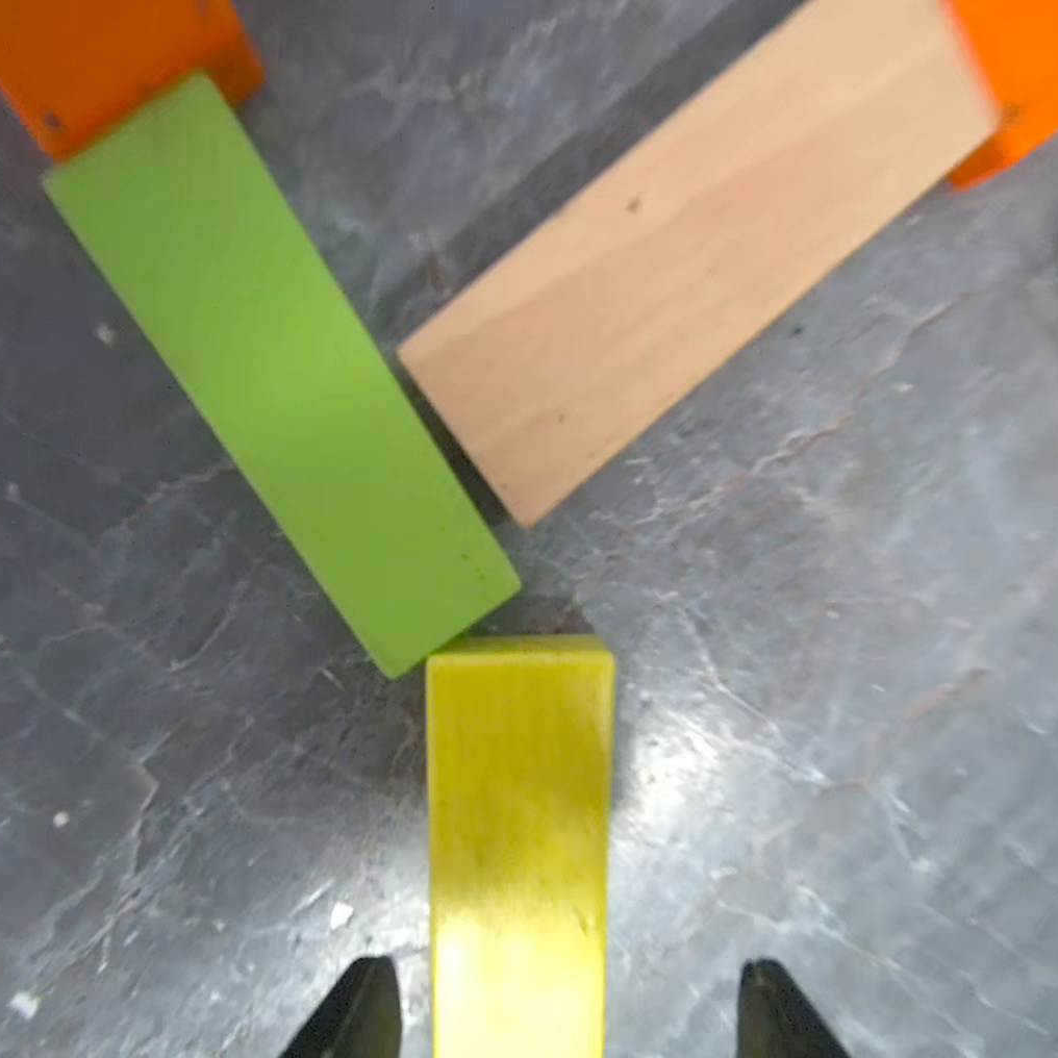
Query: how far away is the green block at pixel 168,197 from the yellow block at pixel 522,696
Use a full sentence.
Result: Measured in 3D, the distance from the yellow block at pixel 522,696 to the green block at pixel 168,197 is 7.8 cm.
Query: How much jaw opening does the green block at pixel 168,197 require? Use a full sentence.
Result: The physical width of the green block at pixel 168,197 comes out to 2.4 cm.
